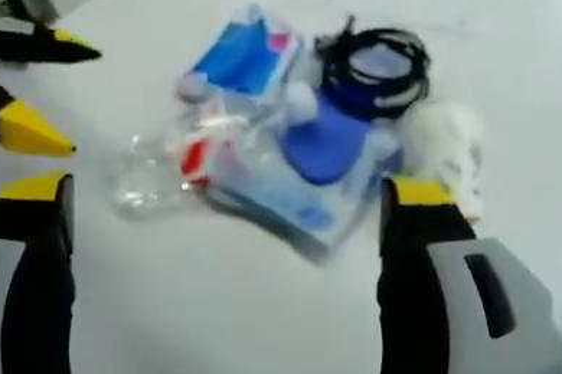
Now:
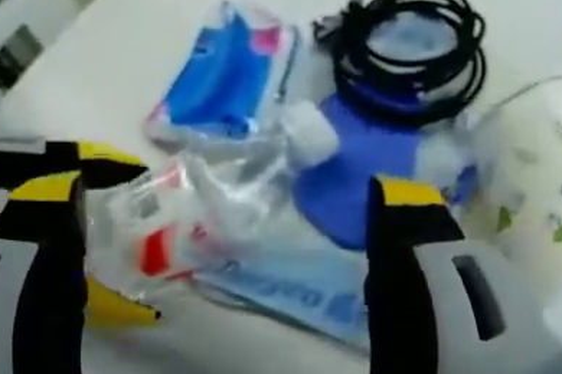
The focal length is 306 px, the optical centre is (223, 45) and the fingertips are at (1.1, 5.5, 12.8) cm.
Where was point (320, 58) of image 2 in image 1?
[315, 61]
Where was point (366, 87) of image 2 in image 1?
[343, 88]
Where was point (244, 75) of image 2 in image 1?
[259, 62]
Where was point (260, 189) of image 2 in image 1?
[257, 134]
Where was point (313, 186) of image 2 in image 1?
[295, 137]
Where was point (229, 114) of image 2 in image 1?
[244, 86]
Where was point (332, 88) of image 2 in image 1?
[319, 82]
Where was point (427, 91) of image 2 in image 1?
[383, 98]
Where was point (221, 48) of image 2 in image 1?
[244, 40]
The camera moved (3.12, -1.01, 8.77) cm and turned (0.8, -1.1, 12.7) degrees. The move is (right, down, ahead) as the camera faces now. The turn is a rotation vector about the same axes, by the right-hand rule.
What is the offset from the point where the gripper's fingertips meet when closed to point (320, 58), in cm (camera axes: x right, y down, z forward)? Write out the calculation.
Same point in image 1: (315, 61)
Lens distortion: small
Without the rotation = (315, 61) rotated by (-0.8, 1.1, -12.7) degrees = (323, 44)
Parallax in y = 44 - 58 = -14 px
Pixels from centre = 44 - 45 = -1 px
Depth = (focal length · move down - pixels from centre · move ahead) / parallax = (306 · (-1.01) - (-1) · 8.77) / (-14) = (-309.06 - (-8.77)) / (-14) = -300.29 / (-14) = 21.4 cm
Right of the camera ≈ 7.0 cm
Down from the camera ≈ 0.9 cm
Offset = (right, down, depth) - fingertips = (7.0, 0.9, 21.4) - (1.1, 5.5, 12.8) = (5.9, -4.6, 8.6) cm
Between the fingers? no
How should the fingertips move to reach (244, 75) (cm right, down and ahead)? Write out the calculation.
Same point in image 1: (259, 62)
Lens distortion: small
Without the rotation = (259, 62) rotated by (-0.8, 1.1, -12.7) degrees = (268, 57)
Parallax in x = 268 - 244 = 24 px
Pixels from centre = 268 - 223 = 45 px
Depth = (focal length · move right - pixels from centre · move ahead) / parallax = (306 · 3.12 - 45 · 8.77) / 24 = (954.72 - 394.65) / 24 = 560.07 / 24 = 23.3 cm
Right of the camera = (x - centre x) · depth / focal length = (244 - 223) · 23.3 / 306 = 1.6 cm
Down from the camera = (y - centre y) · depth / focal length = (75 - 45) · 23.3 / 306 = 2.3 cm
Offset = (right, down, depth) - fingertips = (1.6, 2.3, 23.3) - (1.1, 5.5, 12.8) = (0.5, -3.2, 10.5) cm
Between the fingers? no
